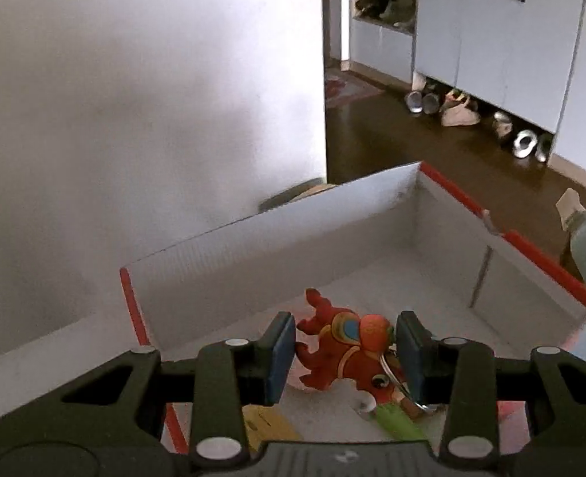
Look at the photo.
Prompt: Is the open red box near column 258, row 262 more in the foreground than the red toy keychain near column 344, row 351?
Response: No.

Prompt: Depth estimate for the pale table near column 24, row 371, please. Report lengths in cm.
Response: 36

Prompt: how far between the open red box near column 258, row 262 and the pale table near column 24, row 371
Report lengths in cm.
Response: 27

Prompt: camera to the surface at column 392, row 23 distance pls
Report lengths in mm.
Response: 2367

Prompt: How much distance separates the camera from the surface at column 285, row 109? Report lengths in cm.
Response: 116

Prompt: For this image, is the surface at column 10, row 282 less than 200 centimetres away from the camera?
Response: Yes.

